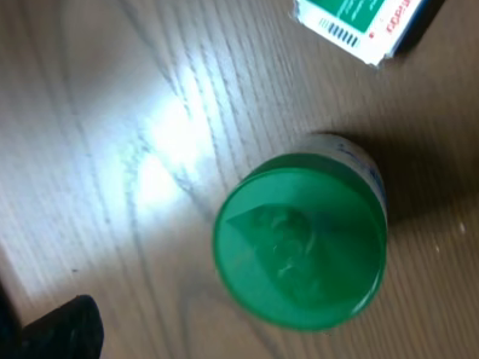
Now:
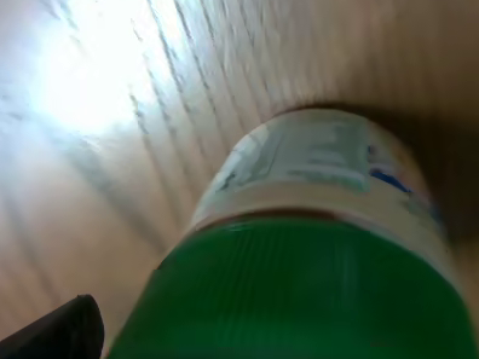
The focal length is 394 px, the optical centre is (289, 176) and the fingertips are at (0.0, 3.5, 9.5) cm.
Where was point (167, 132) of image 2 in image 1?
[230, 155]
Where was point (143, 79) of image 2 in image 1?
[219, 126]
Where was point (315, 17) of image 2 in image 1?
[309, 90]
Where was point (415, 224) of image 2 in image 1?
[358, 167]
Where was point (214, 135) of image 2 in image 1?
[256, 155]
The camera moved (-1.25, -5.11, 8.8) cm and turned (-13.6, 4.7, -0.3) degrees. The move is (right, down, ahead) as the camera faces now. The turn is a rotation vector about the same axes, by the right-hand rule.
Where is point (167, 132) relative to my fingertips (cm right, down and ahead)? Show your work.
In image 1: (230, 155)
Lens distortion: small
With the camera's turn undone = (230, 155) rotated by (13.6, -4.7, 0.3) degrees = (193, 57)
Parallax in y = 57 - 132 = -75 px
Pixels from centre = 57 - 176 = -119 px
Depth = (focal length × move down - pixels from centre × move ahead) / parallax = (394 × (-5.11) - (-119) × 8.8) / (-75) = (-2013.34 - (-1047.2)) / (-75) = -966.14 / (-75) = 12.9 cm
Right of the camera = (x - centre x) × depth / focal length = (167 - 289) × 12.9 / 394 = -4.0 cm
Down from the camera = (y - centre y) × depth / focal length = (132 - 176) × 12.9 / 394 = -1.4 cm
From the fingertips = (right, down, depth) - fingertips = (-4.0, -1.4, 12.9) - (0.0, 3.5, 9.5) = (-4.0, -4.9, 3.4) cm
Is that point where the fingertips would close? no
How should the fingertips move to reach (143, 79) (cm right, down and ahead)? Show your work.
In image 1: (219, 126)
Lens distortion: small
With the camera's turn undone = (219, 126) rotated by (13.6, -4.7, 0.3) degrees = (180, 24)
Parallax in y = 24 - 79 = -55 px
Pixels from centre = 24 - 176 = -152 px
Depth = (focal length × move down - pixels from centre × move ahead) / parallax = (394 × (-5.11) - (-152) × 8.8) / (-55) = (-2013.34 - (-1337.6)) / (-55) = -675.74 / (-55) = 12.3 cm
Right of the camera = (x - centre x) × depth / focal length = (143 - 289) × 12.3 / 394 = -4.6 cm
Down from the camera = (y - centre y) × depth / focal length = (79 - 176) × 12.3 / 394 = -3.0 cm
From the fingertips = (right, down, depth) - fingertips = (-4.6, -3.0, 12.3) - (0.0, 3.5, 9.5) = (-4.6, -6.5, 2.8) cm
Is that point where the fingertips would close? no
